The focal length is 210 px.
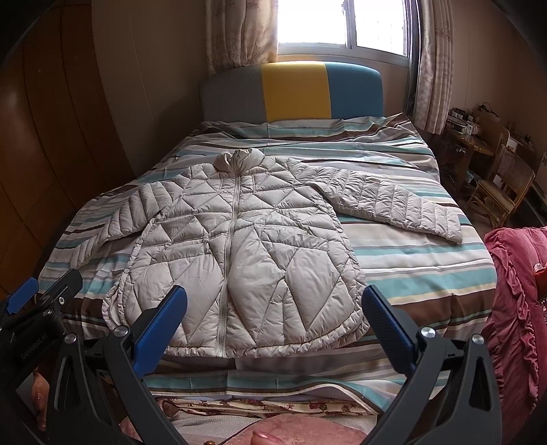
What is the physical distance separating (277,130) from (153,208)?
82.1 centimetres

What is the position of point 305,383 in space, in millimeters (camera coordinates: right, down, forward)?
(48, 226, 244)

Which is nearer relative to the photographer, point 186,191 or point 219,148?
point 186,191

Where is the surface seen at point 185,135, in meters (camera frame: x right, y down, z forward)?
(-0.701, -0.748, 1.477)

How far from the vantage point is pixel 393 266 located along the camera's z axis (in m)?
0.368

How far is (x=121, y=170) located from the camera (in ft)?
4.905

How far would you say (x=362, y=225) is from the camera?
1.495 feet

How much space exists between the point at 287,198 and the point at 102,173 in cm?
162.6

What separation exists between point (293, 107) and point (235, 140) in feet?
1.320

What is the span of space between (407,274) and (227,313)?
342 mm

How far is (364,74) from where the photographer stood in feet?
3.124

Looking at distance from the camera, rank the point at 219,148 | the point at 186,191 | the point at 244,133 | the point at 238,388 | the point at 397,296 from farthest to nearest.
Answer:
1. the point at 244,133
2. the point at 219,148
3. the point at 186,191
4. the point at 397,296
5. the point at 238,388

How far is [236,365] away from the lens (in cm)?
28.2

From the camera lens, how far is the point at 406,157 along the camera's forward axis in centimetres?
81.8

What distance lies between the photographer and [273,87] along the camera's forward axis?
3.296 ft

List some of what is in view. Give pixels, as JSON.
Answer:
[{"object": "red ruffled fabric", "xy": [513, 291]}, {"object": "wicker chair", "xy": [503, 185]}]

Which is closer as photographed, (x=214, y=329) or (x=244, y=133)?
(x=214, y=329)

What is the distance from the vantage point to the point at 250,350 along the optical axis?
0.259m
